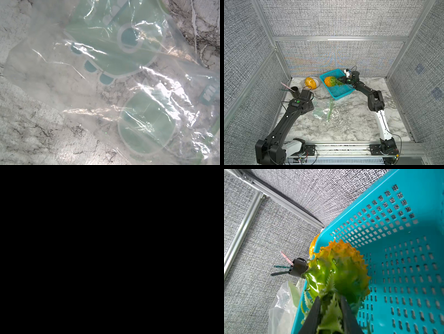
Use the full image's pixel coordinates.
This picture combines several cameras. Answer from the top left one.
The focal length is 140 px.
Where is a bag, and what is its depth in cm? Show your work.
Location: (131, 79)
Edge pixels: (96, 136), (174, 22)
Size in pixels = √((174 - 96)² + (136 - 22)²) = 138 px
True size ≈ 22.7 cm
Distance = focal length · true size / size in pixels = 140 · 22.7 / 138 = 23.0 cm
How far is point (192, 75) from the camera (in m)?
0.250
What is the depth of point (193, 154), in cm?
25.6
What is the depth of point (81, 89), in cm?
23.1
